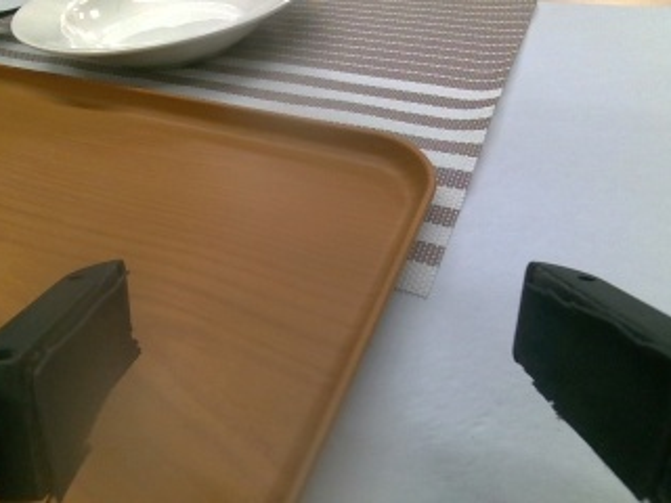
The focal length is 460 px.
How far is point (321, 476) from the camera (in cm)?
12.4
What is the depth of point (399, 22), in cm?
31.8
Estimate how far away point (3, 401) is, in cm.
6.0
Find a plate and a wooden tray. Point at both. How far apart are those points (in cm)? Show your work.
Plate: pixel (122, 32), depth: about 34.6 cm
Wooden tray: pixel (19, 172), depth: about 22.8 cm
Gap in the image plane: about 12.8 cm
Depth gap = 34.6 - 22.8 = 11.8 cm
Total distance = sqrt(gap in the image plane^2 + depth gap^2) = sqrt(12.8^2 + 11.8^2) = 17.4 cm
